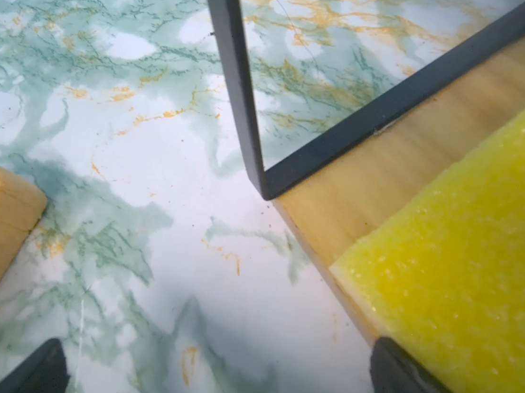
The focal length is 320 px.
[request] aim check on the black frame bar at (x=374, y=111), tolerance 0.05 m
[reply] no
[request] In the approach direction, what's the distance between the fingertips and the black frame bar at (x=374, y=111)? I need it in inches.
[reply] 3.0 in
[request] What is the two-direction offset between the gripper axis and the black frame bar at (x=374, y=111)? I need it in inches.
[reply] right by 2.8 in, then up by 1.8 in
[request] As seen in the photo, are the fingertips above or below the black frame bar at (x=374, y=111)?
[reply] below
